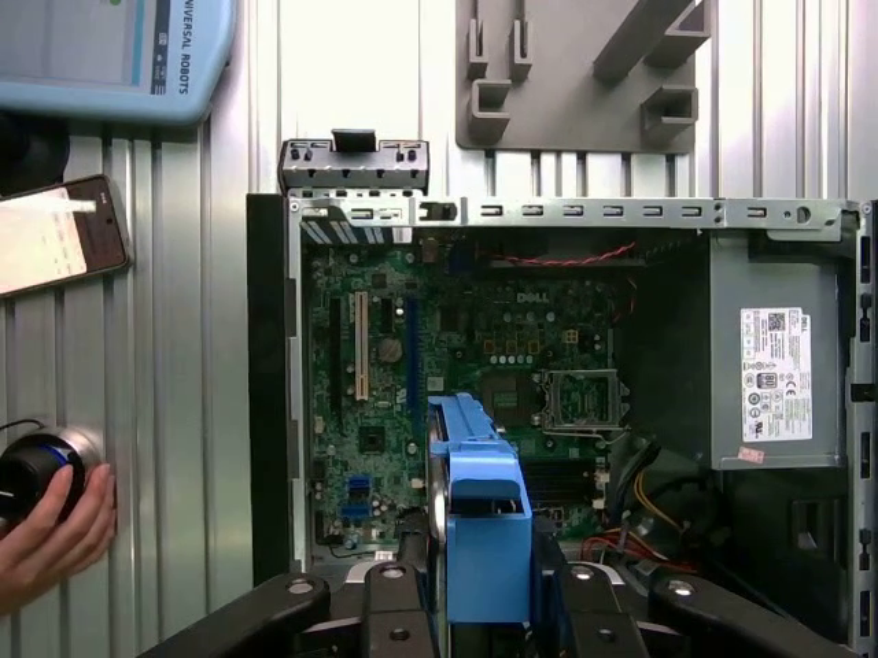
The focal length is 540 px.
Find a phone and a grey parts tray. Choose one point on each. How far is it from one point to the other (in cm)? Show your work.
Phone: pixel (62, 232), depth ≈ 43.2 cm
Grey parts tray: pixel (556, 74), depth ≈ 45.8 cm
Difference in the image plane ≈ 42.6 cm
Depth difference = 45.8 - 43.2 = 2.6 cm
Distance = √(difference in the image plane² + depth difference²) = √(42.6² + 2.6²) = 42.7 cm
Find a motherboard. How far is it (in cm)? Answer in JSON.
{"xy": [409, 322], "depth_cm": 43.9}
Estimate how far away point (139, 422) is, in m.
0.448
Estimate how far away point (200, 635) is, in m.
0.087
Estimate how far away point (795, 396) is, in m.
0.314
